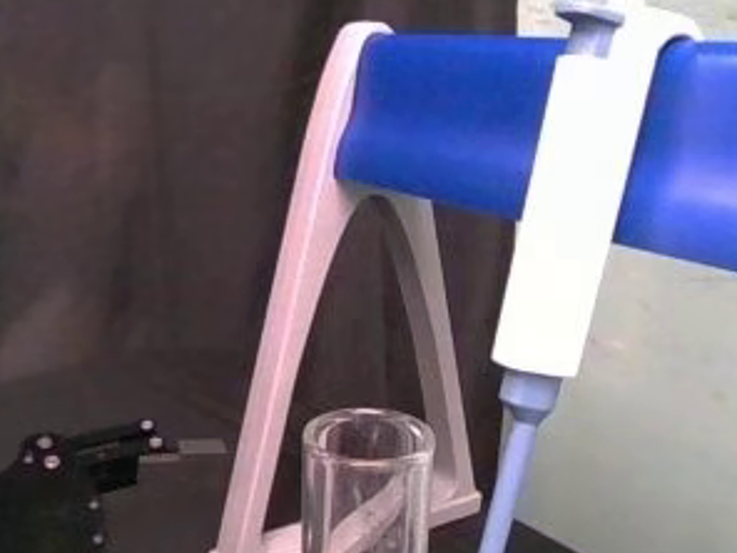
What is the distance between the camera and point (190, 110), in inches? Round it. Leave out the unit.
31

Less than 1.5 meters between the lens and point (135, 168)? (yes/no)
yes

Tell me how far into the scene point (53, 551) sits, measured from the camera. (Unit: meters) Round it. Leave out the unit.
0.32

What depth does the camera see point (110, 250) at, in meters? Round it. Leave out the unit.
0.78

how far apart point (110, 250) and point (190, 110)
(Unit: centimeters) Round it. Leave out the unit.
13

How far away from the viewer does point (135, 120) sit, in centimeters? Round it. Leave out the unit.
76

